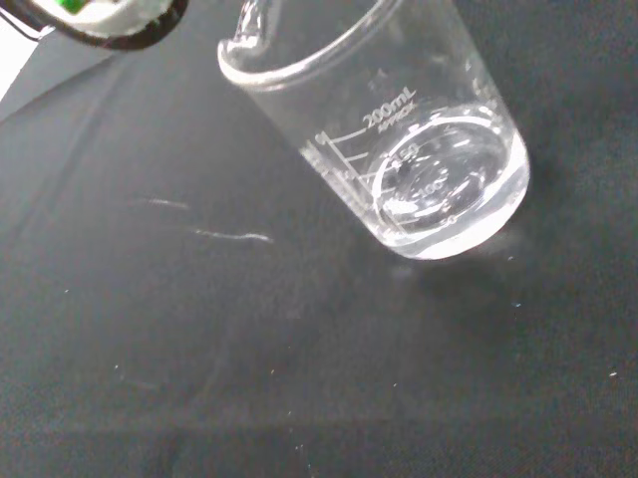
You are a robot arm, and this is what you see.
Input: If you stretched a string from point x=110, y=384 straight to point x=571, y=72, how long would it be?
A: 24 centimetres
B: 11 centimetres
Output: A: 24 centimetres
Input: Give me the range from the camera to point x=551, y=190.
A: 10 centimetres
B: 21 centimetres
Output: B: 21 centimetres
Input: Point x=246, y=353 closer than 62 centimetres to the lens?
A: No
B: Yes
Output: B: Yes
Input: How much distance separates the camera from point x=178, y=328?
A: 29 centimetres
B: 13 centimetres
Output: A: 29 centimetres
